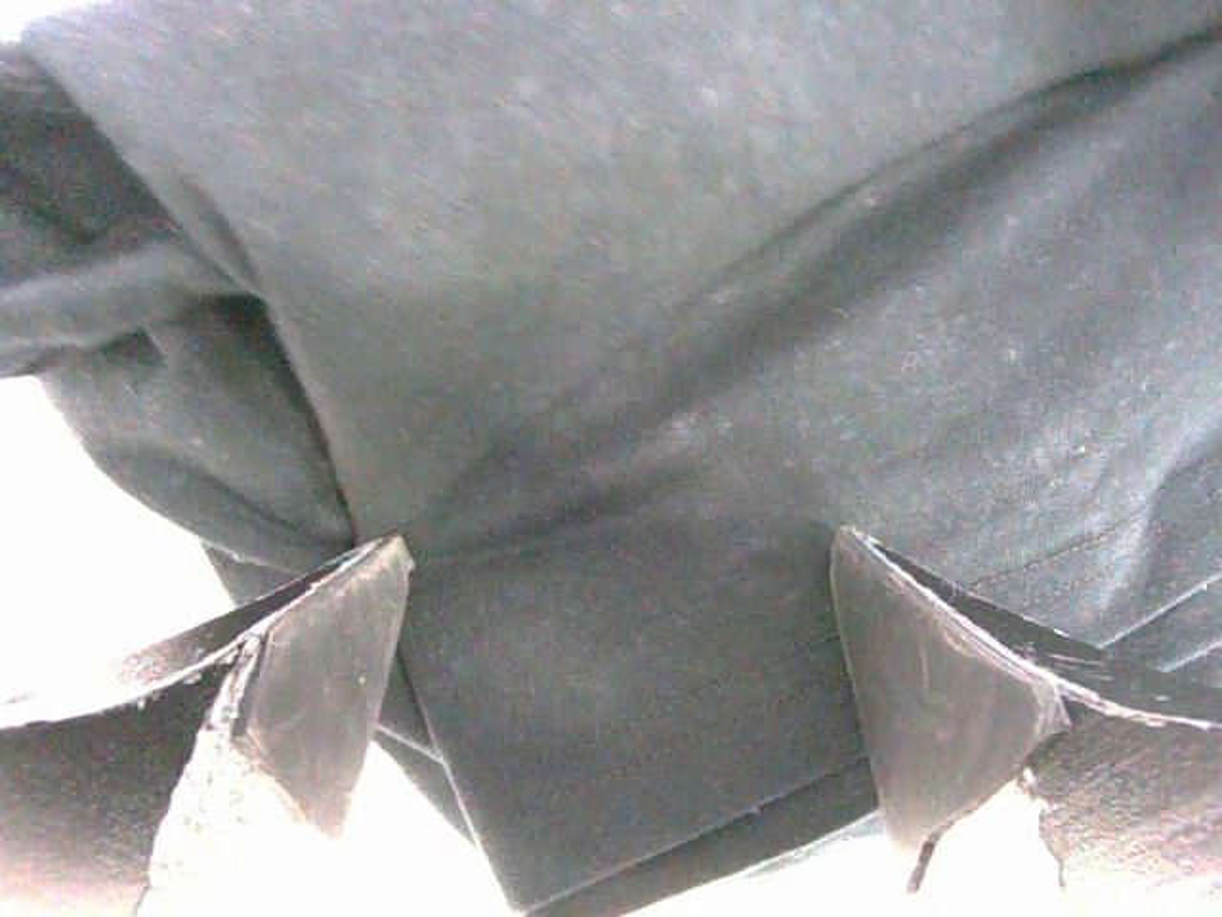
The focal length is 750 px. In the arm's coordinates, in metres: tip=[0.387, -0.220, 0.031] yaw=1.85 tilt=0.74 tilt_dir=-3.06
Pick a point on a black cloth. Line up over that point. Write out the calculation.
Black cloth: at (608, 300)
Going straight down, the gripper lands at: (614, 554)
Offset right in the image ≈ -0.002 m
Offset up in the image ≈ 0.050 m
Image right, in the arm's axes = (cos(yaw), sin(yaw)) = (cos(1.85), sin(1.85)) = (-0.276, 0.961)
Image up, in the arm's axes = (-sin(yaw), cos(yaw)) = (-0.961, -0.276)
Move = offset right × image right + offset up × image up = -0.002 × (-0.276, 0.961) + 0.050 × (-0.961, -0.276) = (-0.047, -0.016) m
Goal = tip + move = (0.387, -0.220) + (-0.047, -0.016) = (0.340, -0.236) m
Length of the move = √((-0.047)² + (-0.016)²) = 0.050 m
Lined up to begin with (within 0.02 m)? 0.050 ≥ 0.02, so no
